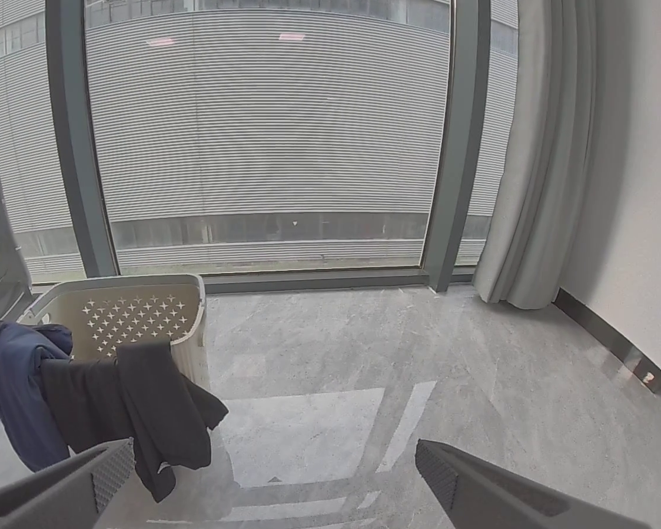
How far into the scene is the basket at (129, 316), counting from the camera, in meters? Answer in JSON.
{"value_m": 0.62}

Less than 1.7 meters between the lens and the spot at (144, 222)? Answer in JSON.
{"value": true}

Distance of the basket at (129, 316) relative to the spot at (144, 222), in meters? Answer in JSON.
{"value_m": 0.66}

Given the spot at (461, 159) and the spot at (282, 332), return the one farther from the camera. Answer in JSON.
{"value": "spot at (461, 159)"}

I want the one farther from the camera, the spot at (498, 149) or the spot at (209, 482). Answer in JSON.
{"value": "spot at (498, 149)"}

